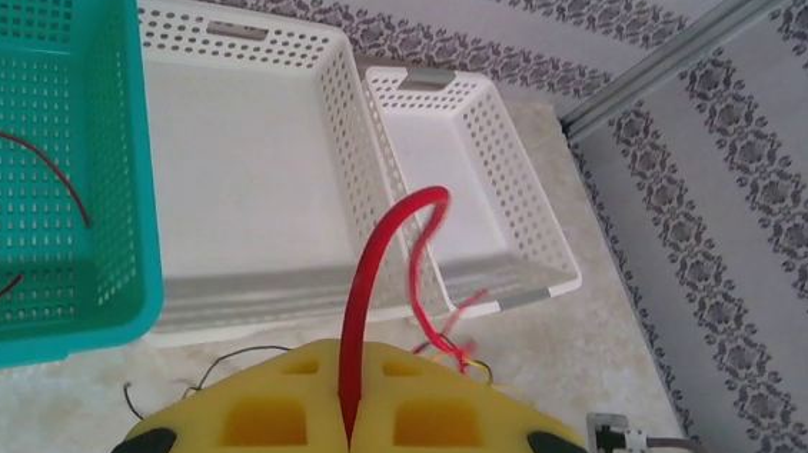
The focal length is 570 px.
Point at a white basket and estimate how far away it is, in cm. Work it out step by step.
Pixel: (501, 245)
Opposite edges: (420, 67), (521, 303)
Span in pixels = √((521 − 420)² + (303 − 67)²) = 257 px
True span ≈ 29.9 cm
Depth = focal length × true span ÷ span in pixels = 570 × 29.9 ÷ 257 = 66.3 cm
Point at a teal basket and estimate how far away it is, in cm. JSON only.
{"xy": [20, 39], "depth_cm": 53.8}
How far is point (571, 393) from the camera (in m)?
0.665
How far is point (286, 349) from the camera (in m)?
0.528
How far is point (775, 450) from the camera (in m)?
0.691
